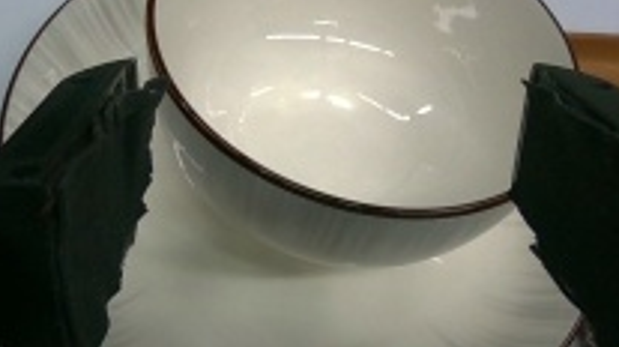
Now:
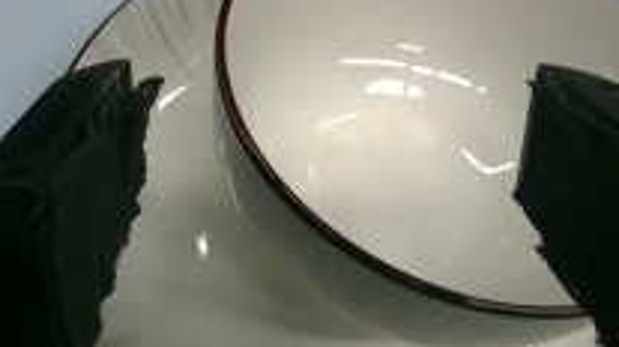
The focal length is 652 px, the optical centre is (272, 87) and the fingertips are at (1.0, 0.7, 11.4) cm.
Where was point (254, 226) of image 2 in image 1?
[205, 193]
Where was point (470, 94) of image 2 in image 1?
[380, 57]
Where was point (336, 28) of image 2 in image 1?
[256, 9]
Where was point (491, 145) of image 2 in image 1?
[404, 98]
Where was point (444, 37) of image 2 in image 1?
[352, 12]
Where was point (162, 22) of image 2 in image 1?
[112, 14]
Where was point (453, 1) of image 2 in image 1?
out of view
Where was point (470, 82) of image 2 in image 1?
[379, 48]
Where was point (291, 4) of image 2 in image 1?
out of view
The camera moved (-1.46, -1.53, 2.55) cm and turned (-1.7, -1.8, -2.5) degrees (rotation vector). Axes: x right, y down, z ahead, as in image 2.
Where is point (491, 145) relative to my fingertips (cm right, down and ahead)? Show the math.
In image 1: (404, 98)
Lens distortion: small
With the camera's turn undone = (404, 98) rotated by (1.7, 1.8, 2.5) degrees = (425, 85)
Disparity in x = 425 − 491 = -66 px
Pixels from centre = 425 − 272 = 153 px
Depth = (focal length × move right − pixels from centre × move ahead) / disparity = (652 × (-1.46) − 153 × 2.55) / (-66) = (-951.92 − 390.15) / (-66) = -1342.07 / (-66) = 20.3 cm
Right of the camera = (x − centre x) × depth / focal length = (491 − 272) × 20.3 / 652 = 6.8 cm
Down from the camera = (y − centre y) × depth / focal length = (145 − 87) × 20.3 / 652 = 1.8 cm
Offset = (right, down, depth) − fingertips = (6.8, 1.8, 20.3) − (1.0, 0.7, 11.4) = (5.8, 1.1, 8.9) cm
Is that point where the fingertips would close? no
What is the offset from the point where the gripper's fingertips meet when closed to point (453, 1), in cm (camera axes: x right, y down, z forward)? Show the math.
In image 1: out of view, so can't triangulate
Depth ≈ 19.2 cm
Right of the camera = (x − centre x) × depth / focal length = (453 − 272) × 19.2 / 652 = 5.3 cm
Down from the camera = (y − centre y) × depth / focal length = (1 − 87) × 19.2 / 652 = -2.5 cm
Offset = (right, down, depth) − fingertips = (5.3, -2.5, 19.2) − (1.0, 0.7, 11.4) = (4.3, -3.2, 7.8) cm
Is that point where the fingertips would close? no
